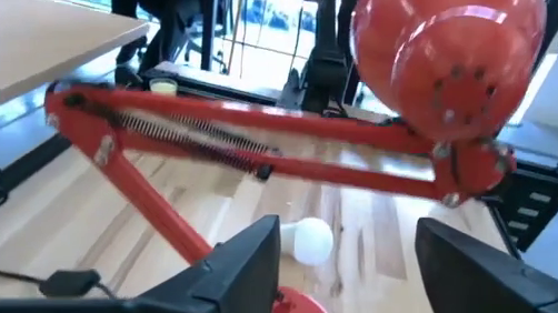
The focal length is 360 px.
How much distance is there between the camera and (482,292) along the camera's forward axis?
0.212 feet

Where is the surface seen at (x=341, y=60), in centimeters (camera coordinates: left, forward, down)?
(-12.7, 72.3, -19.3)

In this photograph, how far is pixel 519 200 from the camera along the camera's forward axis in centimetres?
76.1

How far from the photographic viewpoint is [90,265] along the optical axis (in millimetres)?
413

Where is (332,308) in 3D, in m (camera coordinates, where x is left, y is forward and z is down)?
(-0.064, 0.414, 0.179)

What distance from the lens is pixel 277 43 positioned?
128.87 inches

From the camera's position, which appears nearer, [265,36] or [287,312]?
[287,312]

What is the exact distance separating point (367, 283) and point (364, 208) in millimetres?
157

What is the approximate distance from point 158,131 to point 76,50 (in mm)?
654

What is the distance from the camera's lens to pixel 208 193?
21.70 inches

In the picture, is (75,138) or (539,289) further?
(75,138)

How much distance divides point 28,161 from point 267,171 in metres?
0.458

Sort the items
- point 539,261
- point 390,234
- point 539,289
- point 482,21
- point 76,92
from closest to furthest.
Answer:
point 539,289 → point 482,21 → point 76,92 → point 390,234 → point 539,261

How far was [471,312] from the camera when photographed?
0.225 ft

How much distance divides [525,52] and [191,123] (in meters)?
0.176

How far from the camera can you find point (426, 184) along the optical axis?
0.657 feet

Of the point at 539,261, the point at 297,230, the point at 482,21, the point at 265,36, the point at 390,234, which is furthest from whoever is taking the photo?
the point at 265,36

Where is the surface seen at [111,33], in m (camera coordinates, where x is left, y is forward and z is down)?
(0.390, 0.884, -0.287)

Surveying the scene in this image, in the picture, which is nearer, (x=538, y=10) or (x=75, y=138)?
(x=538, y=10)

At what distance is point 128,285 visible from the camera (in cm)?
39.9

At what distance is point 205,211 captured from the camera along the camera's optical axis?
0.517 m

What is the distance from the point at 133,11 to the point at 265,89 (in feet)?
6.721

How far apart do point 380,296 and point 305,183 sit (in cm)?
23.3
